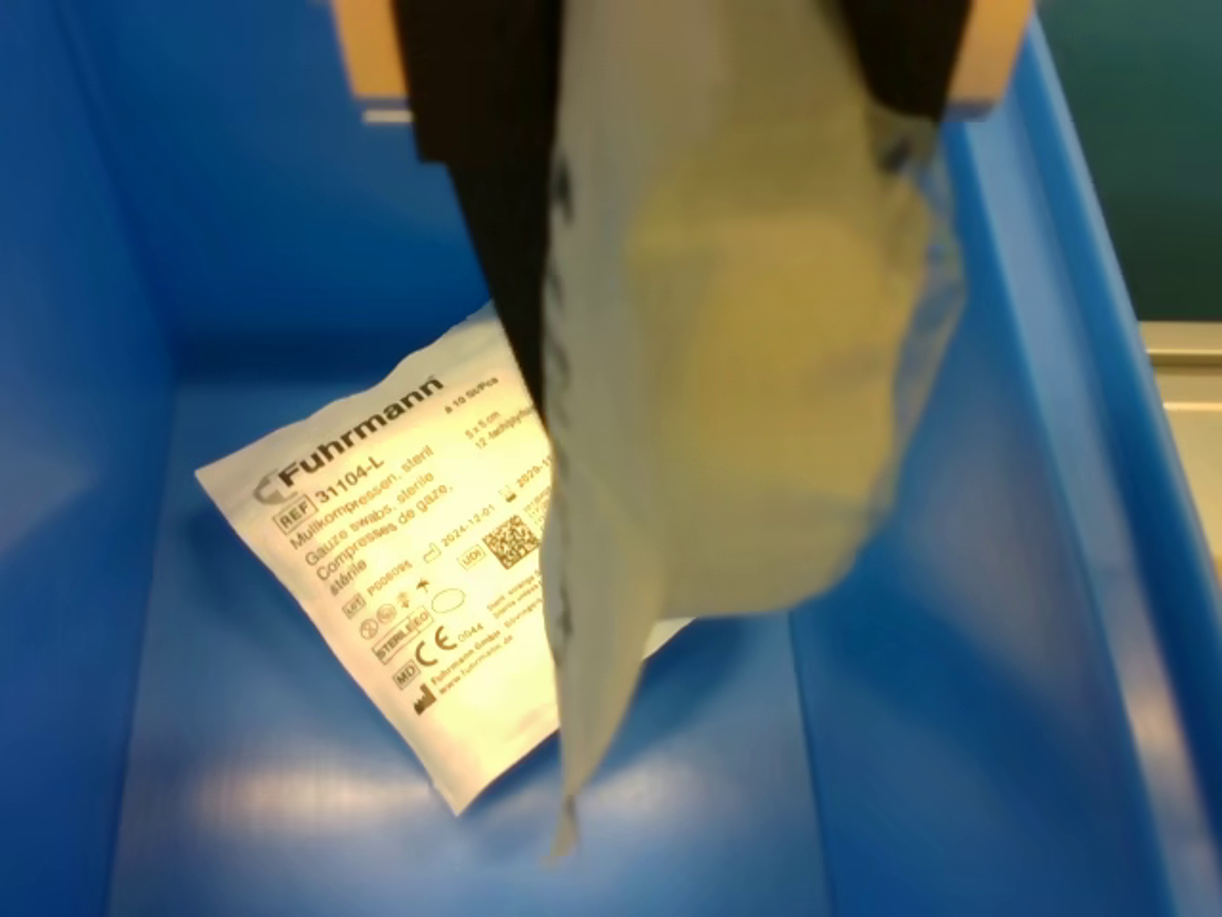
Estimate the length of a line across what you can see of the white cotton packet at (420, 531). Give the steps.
Real span ≈ 7.9 cm
Edge pixels: (347, 398), (538, 742)
Apparent span = √((538 - 347)² + (742 - 398)²) = 393 px
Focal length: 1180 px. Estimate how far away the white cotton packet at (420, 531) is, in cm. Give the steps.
Depth = focal length · real span / apparent span = 1180 · 7.9 / 393 = 23.7 cm
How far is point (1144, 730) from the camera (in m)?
0.124
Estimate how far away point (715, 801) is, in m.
0.224
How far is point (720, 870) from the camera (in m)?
0.216
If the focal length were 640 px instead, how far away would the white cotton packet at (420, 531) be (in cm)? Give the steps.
Depth = focal length · real span / apparent span = 640 · 7.9 / 393 = 12.9 cm
